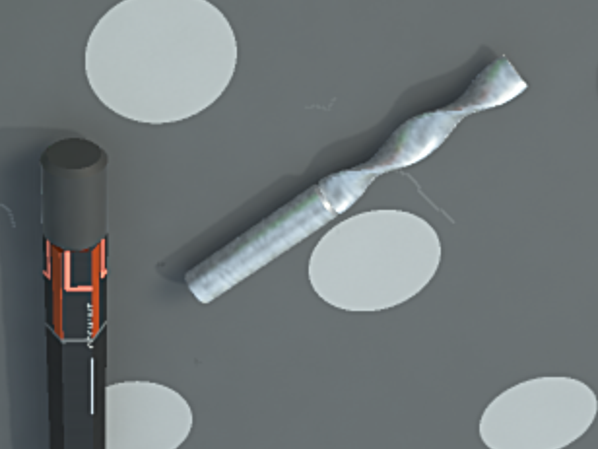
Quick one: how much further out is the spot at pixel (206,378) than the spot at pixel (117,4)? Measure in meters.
Approx. 0.048 m.
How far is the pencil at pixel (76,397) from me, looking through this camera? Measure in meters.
Approx. 0.197 m.
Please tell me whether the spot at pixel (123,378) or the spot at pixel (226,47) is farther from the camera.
The spot at pixel (123,378).
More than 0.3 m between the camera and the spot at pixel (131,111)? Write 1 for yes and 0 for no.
0
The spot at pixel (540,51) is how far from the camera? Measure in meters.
Approx. 0.183 m.
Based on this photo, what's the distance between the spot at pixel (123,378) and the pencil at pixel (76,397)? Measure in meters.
Approx. 0.014 m.
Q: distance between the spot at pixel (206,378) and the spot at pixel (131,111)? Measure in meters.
Approx. 0.058 m.
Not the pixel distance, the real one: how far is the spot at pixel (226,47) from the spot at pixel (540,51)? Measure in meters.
Approx. 0.046 m.
